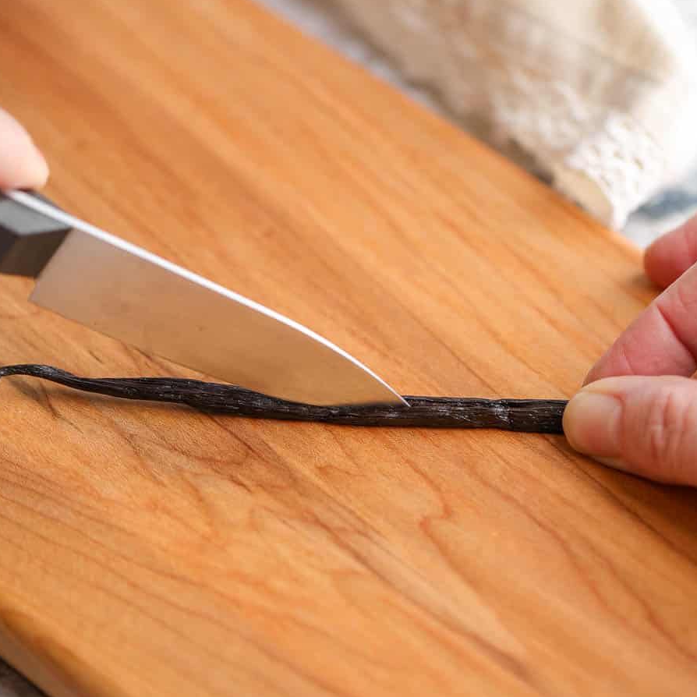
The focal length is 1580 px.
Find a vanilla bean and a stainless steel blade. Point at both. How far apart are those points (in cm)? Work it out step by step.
Vanilla bean: pixel (304, 412), depth ≈ 36.6 cm
Stainless steel blade: pixel (192, 320), depth ≈ 35.2 cm
Offset across the image ≈ 3.1 cm
Depth offset = 36.6 − 35.2 = 1.4 cm
Straight-line distance = √(offset across the image² + depth offset²) = √(3.1² + 1.4²) = 3.4 cm
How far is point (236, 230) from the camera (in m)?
0.415
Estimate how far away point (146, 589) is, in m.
0.335
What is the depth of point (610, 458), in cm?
36.2
